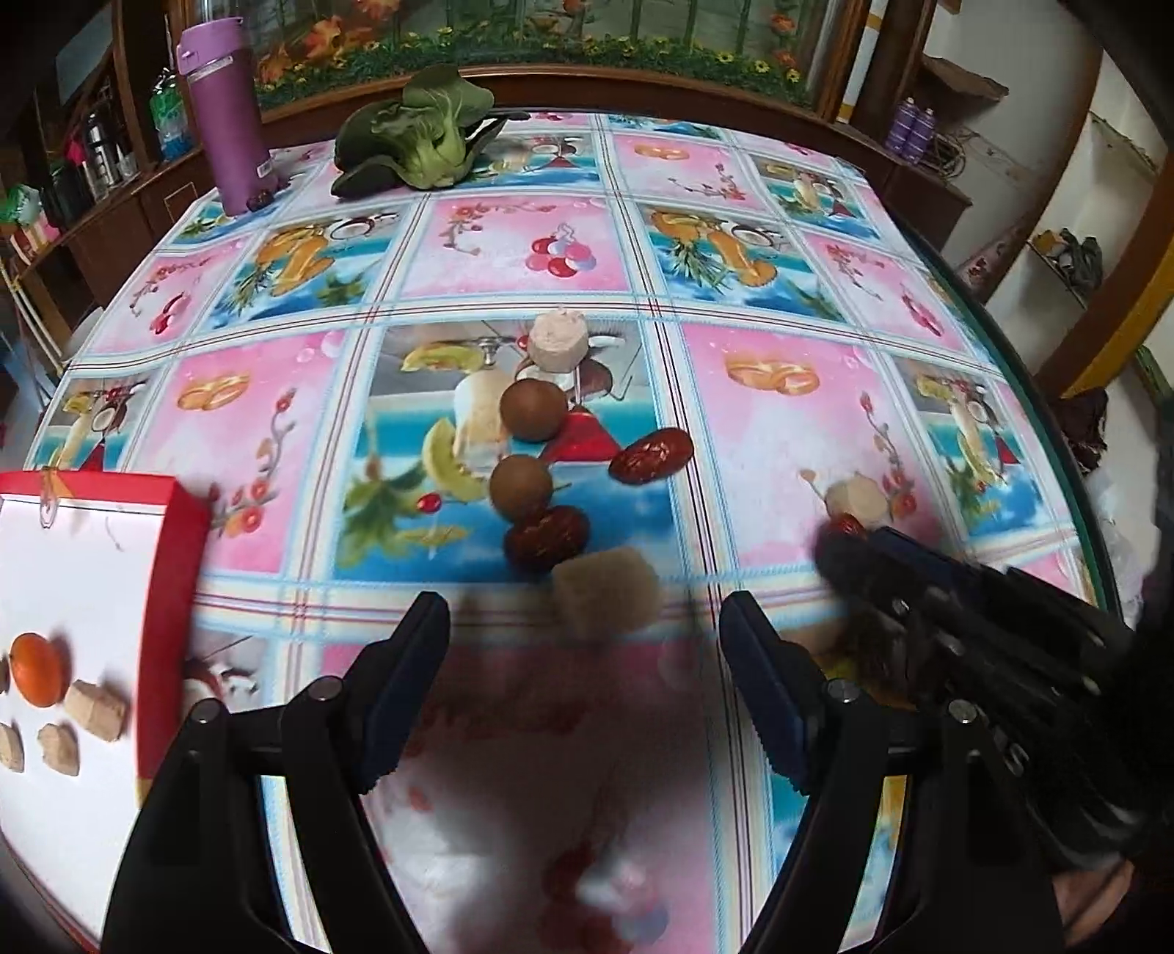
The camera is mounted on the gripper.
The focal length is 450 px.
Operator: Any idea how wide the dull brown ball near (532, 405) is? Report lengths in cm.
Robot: 2.3 centimetres
